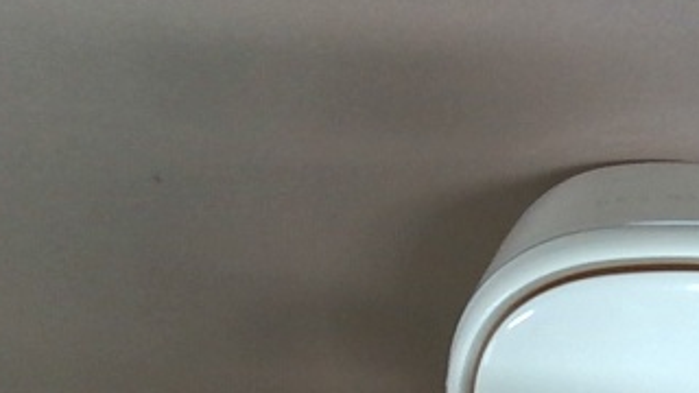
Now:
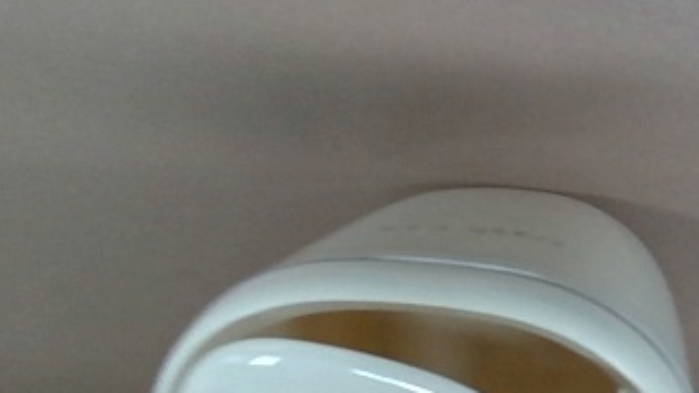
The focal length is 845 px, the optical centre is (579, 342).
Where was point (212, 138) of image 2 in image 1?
[386, 138]
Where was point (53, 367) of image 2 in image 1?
[241, 348]
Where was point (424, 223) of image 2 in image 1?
[622, 199]
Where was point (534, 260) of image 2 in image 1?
out of view
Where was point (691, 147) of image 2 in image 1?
out of view
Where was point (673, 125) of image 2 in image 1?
out of view
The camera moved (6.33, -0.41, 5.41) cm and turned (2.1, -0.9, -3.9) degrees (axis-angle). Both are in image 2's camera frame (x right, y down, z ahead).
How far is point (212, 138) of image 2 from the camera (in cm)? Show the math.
Match in image 1: (386, 138)
Lens distortion: small
Corrected for the turn = (386, 138) rotated by (-2.1, 0.9, 3.9) degrees = (415, 159)
Shift in x = 415 - 212 = 203 px
Pixels from centre = 415 - 579 = -164 px
Depth = (focal length * move right - pixels from centre * move ahead) / shift = (845 * 6.33 - (-164) * 5.41) / 203 = (5348.85 - (-887.24)) / 203 = 6236.09 / 203 = 30.7 cm
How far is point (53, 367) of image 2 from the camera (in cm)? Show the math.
Match in image 1: (241, 348)
Lens distortion: small
Corrected for the turn = (241, 348) rotated by (-2.1, 0.9, 3.9) degrees = (255, 356)
Shift in x = 255 - 53 = 202 px
Pixels from centre = 255 - 579 = -324 px
Depth = (focal length * move right - pixels from centre * move ahead) / shift = (845 * 6.33 - (-324) * 5.41) / 202 = (5348.85 - (-1752.84)) / 202 = 7101.69 / 202 = 35.2 cm
